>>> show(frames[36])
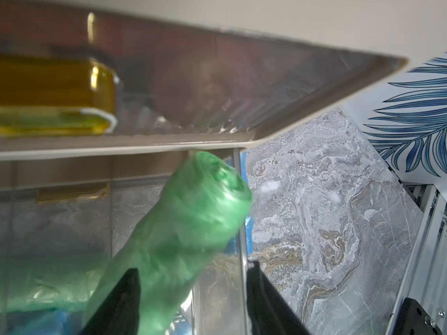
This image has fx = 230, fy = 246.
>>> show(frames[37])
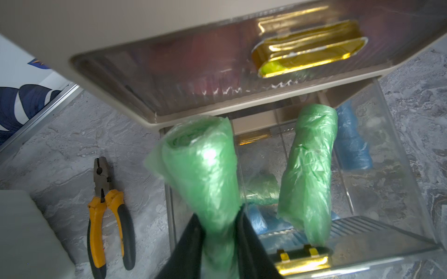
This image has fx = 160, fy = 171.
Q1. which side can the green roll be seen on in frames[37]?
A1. right

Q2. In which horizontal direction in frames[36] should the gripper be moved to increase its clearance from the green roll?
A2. right

